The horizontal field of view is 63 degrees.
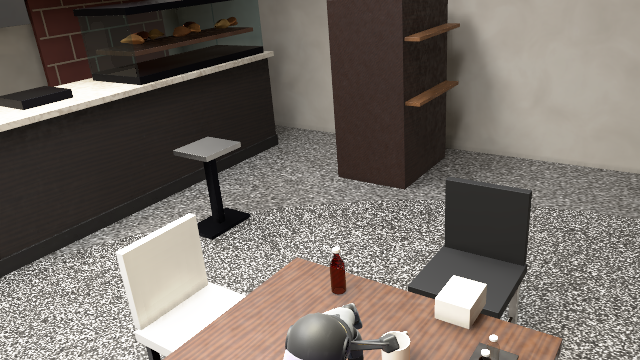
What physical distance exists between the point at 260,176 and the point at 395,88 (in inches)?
64.63

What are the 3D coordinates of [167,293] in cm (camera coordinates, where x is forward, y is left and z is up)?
(236.1, 68.5, -51.0)

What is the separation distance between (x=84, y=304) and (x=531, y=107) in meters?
4.052

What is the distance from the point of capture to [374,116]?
14.837ft

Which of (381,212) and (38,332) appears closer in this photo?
(38,332)

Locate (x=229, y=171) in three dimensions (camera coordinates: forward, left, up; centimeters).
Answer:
(535.9, 92.3, 8.7)

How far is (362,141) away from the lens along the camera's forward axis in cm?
468.8

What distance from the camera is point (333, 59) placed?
4556 millimetres

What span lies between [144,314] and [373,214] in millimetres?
2292

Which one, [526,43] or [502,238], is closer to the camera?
[502,238]

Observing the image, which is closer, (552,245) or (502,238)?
(502,238)

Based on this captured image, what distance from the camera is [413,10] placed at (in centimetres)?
419.0

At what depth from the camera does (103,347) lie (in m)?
2.936

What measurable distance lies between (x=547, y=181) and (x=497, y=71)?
114.1 centimetres

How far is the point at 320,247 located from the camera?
3785 millimetres

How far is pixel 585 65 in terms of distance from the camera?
176.54 inches

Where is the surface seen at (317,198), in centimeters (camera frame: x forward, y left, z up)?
(457.8, 2.2, -16.1)

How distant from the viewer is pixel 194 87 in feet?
16.160

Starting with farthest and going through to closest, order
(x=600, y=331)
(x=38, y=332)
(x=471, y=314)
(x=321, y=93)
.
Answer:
(x=321, y=93) > (x=38, y=332) > (x=600, y=331) > (x=471, y=314)

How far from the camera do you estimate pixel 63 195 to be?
13.249 feet

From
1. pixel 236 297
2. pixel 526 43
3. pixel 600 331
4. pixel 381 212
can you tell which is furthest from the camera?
pixel 526 43

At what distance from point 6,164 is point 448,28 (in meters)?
3.589

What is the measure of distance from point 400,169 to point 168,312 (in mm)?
2674
